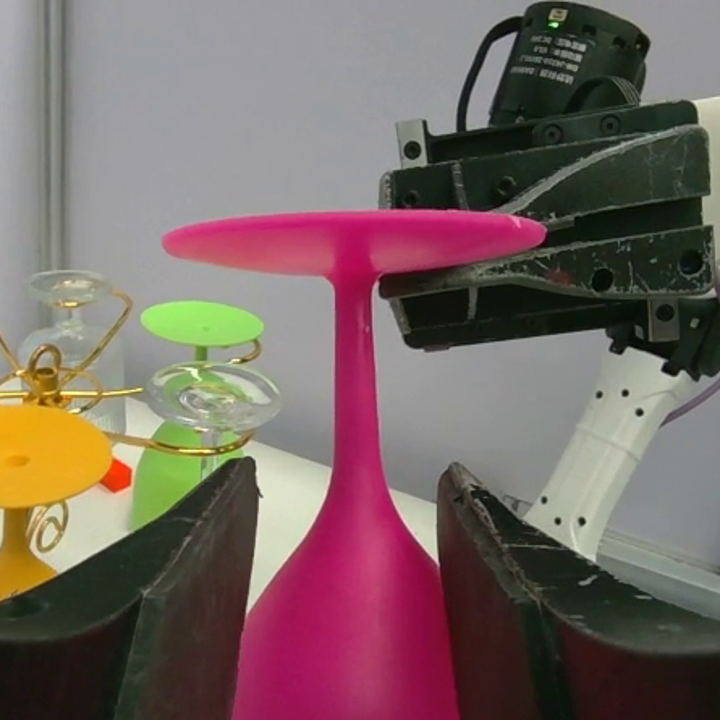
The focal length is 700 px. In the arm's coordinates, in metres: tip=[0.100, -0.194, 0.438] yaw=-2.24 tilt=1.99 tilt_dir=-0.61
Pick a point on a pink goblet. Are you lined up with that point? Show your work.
Pink goblet: at (345, 704)
Going straight down, the gripper lands at: (339, 479)
Offset right in the image ≈ 0.004 m
Offset up in the image ≈ -0.040 m
Image right, in the arm's axes = (cos(yaw), sin(yaw)) = (cos(-2.24), sin(-2.24)) = (-0.620, -0.784)
Image up, in the arm's axes = (-sin(yaw), cos(yaw)) = (0.784, -0.620)
Move = offset right × image right + offset up × image up = 0.004 × (-0.620, -0.784) + (-0.040) × (0.784, -0.620) = (-0.034, 0.022) m
Goal = tip + move = (0.100, -0.194) + (-0.034, 0.022) = (0.066, -0.172) m
Distance to move = √((-0.034)² + 0.022²) = 0.040 m
Lined up (within 0.02 m)? 0.040 ≥ 0.02, so no
